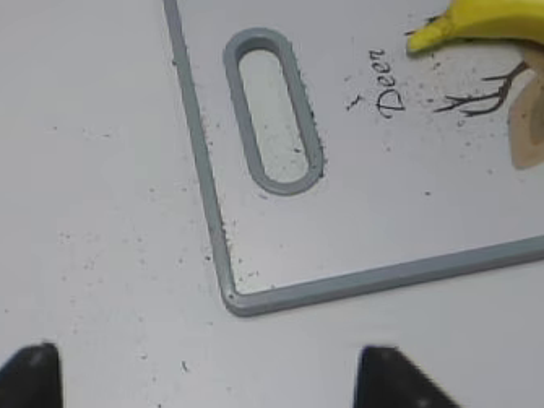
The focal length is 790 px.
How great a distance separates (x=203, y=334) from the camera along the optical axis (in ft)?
1.29

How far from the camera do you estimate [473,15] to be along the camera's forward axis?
1.443 ft

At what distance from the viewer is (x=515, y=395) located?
1.234 feet

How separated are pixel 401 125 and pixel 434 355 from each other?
123 mm

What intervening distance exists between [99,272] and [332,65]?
0.570 ft

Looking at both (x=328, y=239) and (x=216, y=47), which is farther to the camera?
(x=216, y=47)

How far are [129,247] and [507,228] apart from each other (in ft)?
0.62

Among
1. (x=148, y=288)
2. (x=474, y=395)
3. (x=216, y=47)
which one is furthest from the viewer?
(x=216, y=47)

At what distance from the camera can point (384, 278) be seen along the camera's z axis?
39.5 cm

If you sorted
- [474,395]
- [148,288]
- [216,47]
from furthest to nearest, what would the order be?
[216,47]
[148,288]
[474,395]

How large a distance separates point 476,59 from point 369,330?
0.17 meters

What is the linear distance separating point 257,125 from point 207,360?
0.13 meters

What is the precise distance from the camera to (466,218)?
0.41 meters

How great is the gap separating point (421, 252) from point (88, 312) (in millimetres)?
169

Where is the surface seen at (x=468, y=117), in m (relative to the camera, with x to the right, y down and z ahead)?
(0.103, -0.046, 0.436)

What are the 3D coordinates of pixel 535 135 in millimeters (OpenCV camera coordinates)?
(135, -35, 429)

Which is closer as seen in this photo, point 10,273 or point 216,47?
point 10,273

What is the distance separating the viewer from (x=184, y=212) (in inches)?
16.64

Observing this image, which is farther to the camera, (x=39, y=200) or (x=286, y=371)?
(x=39, y=200)

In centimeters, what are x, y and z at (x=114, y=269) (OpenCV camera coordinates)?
(-8.2, 3.4, 41.0)

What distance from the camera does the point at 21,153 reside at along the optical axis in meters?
0.44

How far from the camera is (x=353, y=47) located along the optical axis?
460 millimetres

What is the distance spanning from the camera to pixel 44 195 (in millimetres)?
430
